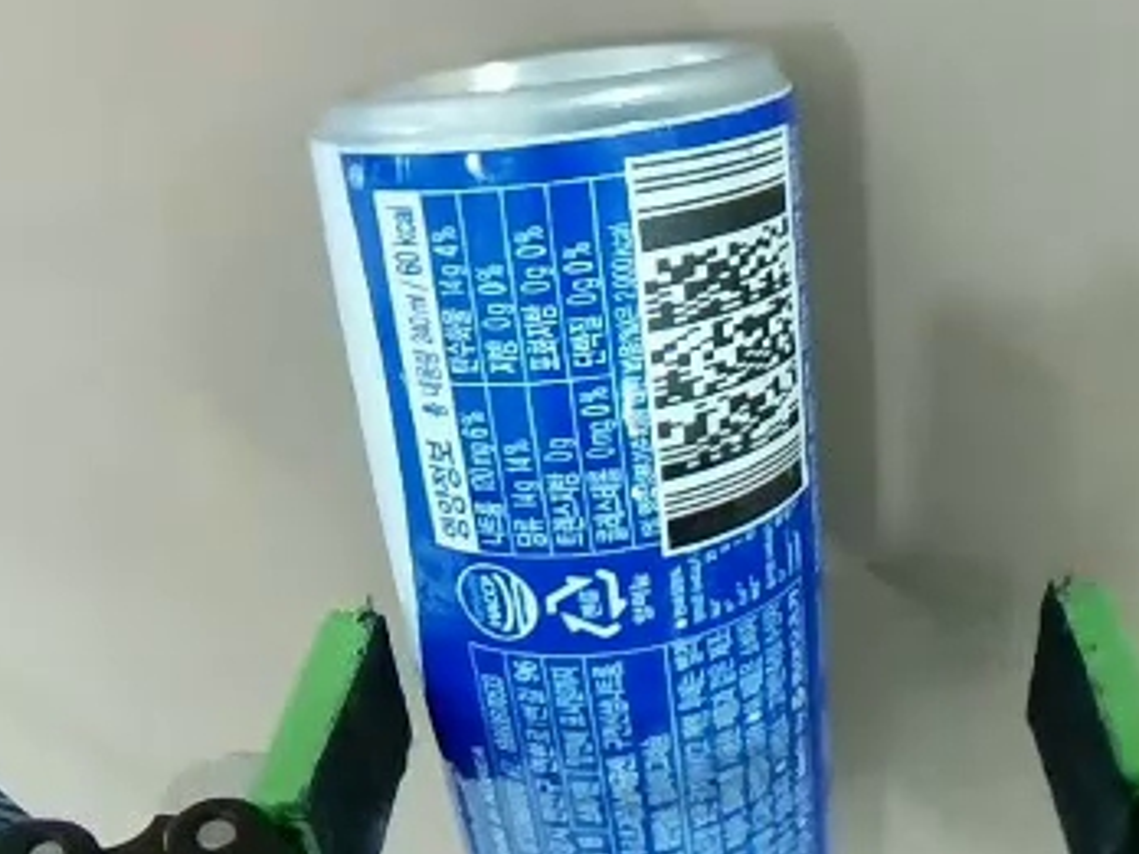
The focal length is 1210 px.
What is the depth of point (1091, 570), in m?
0.156
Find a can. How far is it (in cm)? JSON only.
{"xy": [600, 567], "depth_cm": 12.4}
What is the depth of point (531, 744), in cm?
13.2
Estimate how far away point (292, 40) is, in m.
0.173
